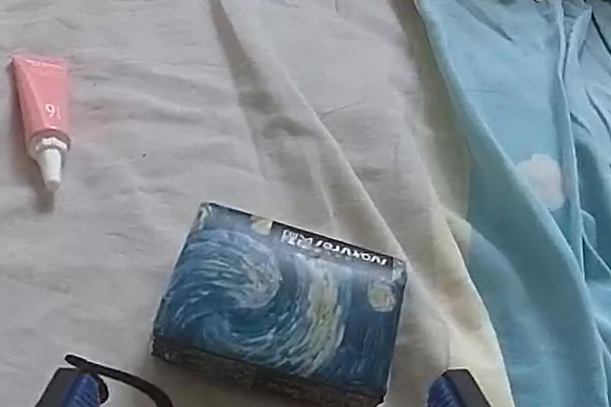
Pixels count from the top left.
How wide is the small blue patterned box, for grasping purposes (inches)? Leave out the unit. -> 2.5
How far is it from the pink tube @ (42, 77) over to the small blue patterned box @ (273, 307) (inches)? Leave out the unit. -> 5.2
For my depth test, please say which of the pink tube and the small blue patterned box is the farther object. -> pink tube
